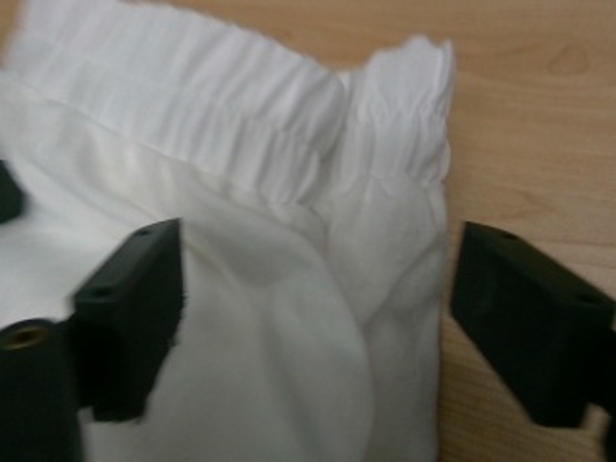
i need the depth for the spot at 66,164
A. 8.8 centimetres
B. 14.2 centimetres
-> B. 14.2 centimetres
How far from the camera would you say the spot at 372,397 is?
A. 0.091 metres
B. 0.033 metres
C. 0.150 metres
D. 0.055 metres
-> A. 0.091 metres
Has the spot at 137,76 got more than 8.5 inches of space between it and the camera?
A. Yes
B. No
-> B. No
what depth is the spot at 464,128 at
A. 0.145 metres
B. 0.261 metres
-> A. 0.145 metres
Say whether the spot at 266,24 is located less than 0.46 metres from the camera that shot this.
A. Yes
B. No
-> A. Yes
